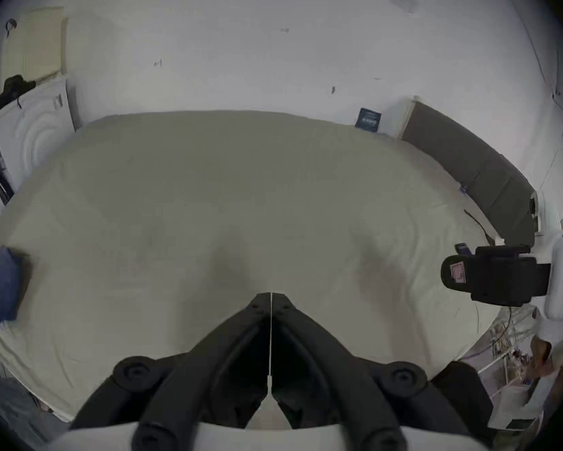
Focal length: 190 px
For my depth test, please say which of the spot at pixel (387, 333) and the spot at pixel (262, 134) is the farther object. the spot at pixel (262, 134)
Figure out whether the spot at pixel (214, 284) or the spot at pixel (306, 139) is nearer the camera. That's the spot at pixel (214, 284).
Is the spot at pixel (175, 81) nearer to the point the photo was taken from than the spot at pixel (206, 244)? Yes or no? No.
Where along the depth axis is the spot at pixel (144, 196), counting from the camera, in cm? 32.1 centimetres.
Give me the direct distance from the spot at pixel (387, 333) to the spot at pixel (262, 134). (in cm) Estimated: 65.0 centimetres.
